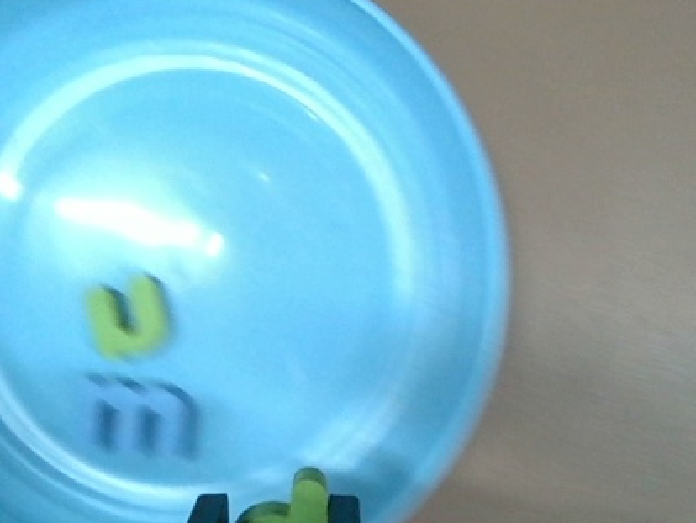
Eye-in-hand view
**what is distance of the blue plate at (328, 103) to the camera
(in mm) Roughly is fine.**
210mm

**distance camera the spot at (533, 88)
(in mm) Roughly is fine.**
225mm

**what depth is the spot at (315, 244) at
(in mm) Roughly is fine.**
212mm

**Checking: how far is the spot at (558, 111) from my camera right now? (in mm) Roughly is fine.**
226mm

